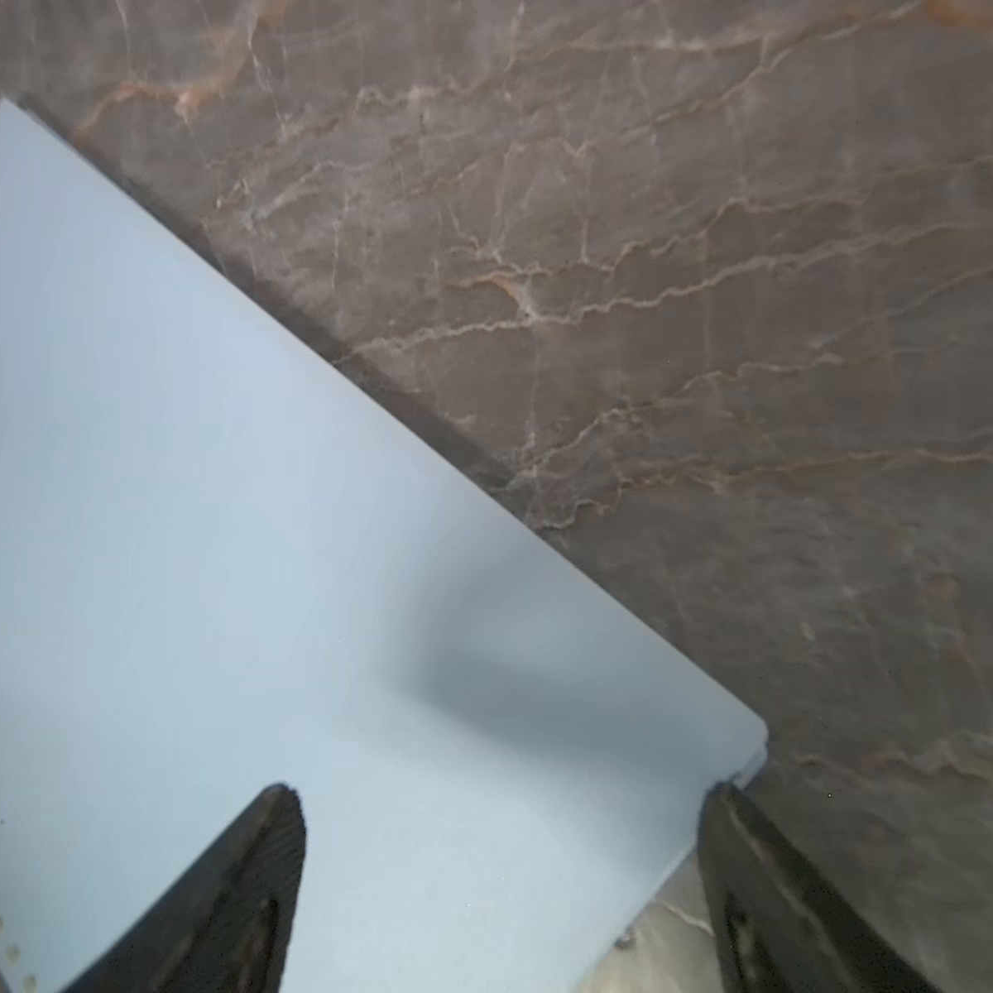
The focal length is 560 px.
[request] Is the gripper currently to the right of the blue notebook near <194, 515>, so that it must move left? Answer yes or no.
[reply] yes
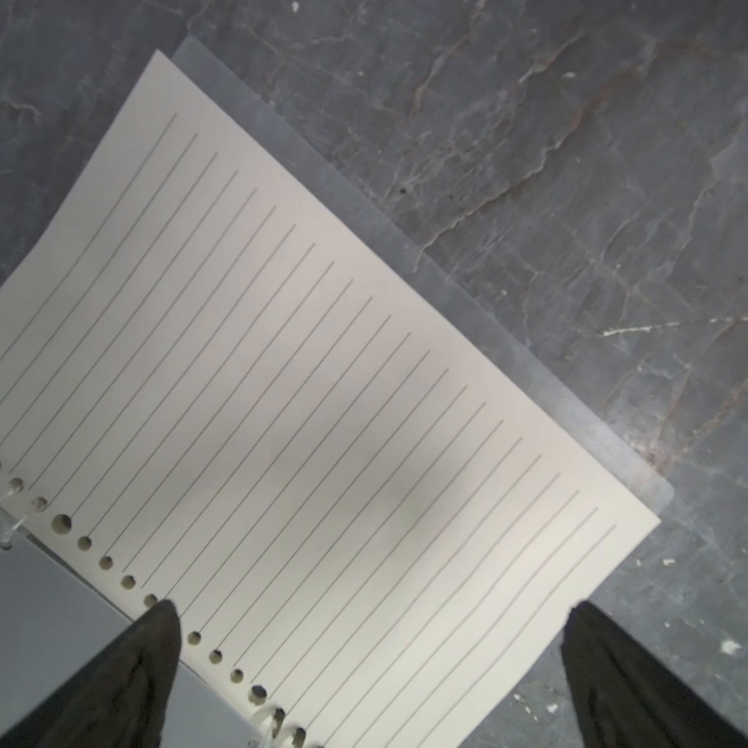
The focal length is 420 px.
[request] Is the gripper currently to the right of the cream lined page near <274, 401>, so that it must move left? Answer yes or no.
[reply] yes
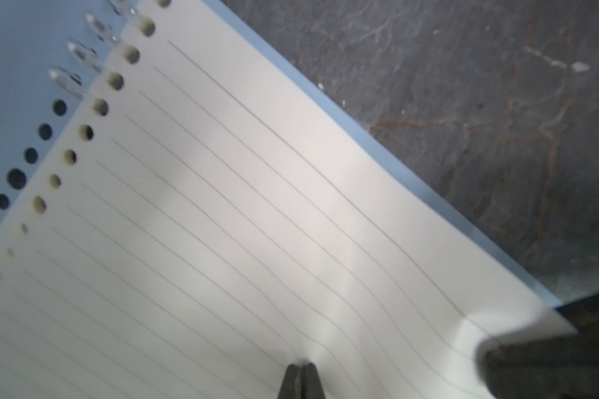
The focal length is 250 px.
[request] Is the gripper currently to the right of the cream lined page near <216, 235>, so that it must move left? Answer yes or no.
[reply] yes
